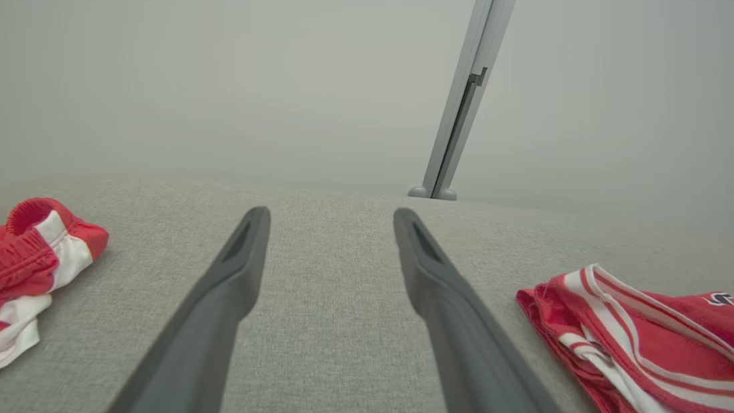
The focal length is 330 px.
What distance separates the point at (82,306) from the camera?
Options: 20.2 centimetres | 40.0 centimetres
20.2 centimetres
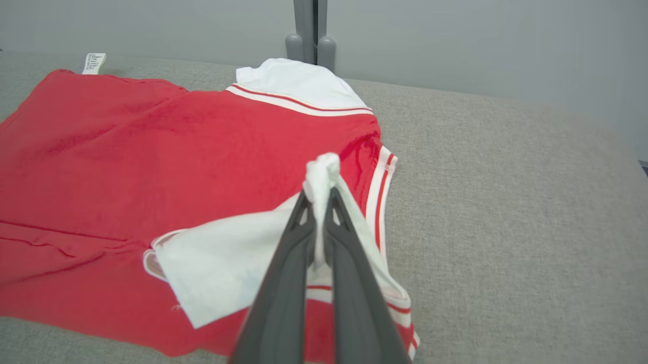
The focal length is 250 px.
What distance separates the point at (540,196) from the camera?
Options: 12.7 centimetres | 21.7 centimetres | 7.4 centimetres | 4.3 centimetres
21.7 centimetres
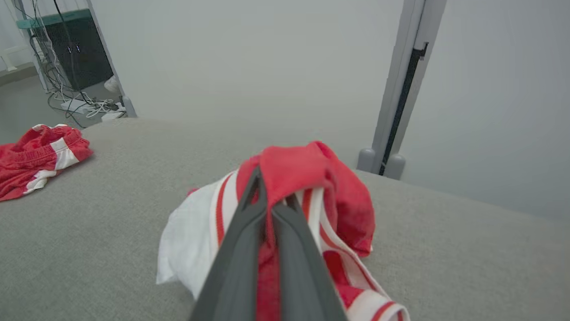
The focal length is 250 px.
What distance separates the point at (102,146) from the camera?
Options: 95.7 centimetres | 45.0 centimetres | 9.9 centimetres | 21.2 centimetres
45.0 centimetres
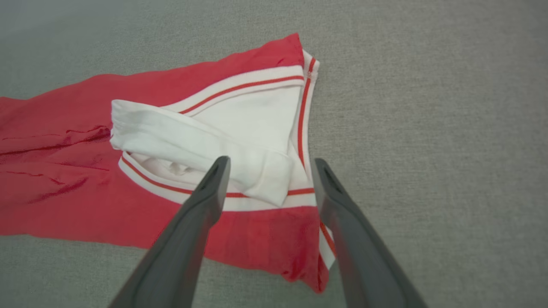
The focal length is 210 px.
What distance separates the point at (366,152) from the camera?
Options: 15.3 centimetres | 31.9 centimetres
15.3 centimetres
